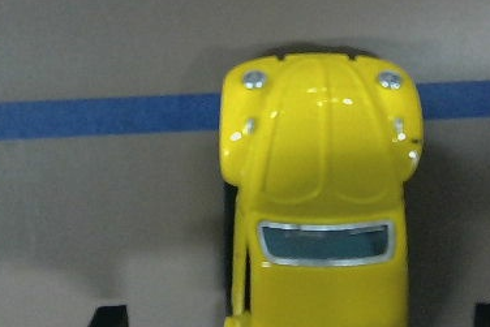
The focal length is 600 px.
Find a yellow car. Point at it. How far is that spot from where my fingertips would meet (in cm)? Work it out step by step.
Where the fingertips would meet: at (304, 316), depth ≈ 16.0 cm
Yellow car: at (322, 129), depth ≈ 14.0 cm
Forward = object depth - fingertip depth = 14.0 - 16.0 = -2.0 cm
Right of the fingertips ≈ 0.3 cm
Down from the fingertips ≈ -5.1 cm
Total distance = sqrt(forward^2 + right^2 + down^2) = sqrt((-2.0)^2 + 0.3^2 + (-5.1)^2) = 5.5 cm
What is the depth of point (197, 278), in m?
0.173
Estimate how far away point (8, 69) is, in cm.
15.9
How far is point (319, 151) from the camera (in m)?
0.139
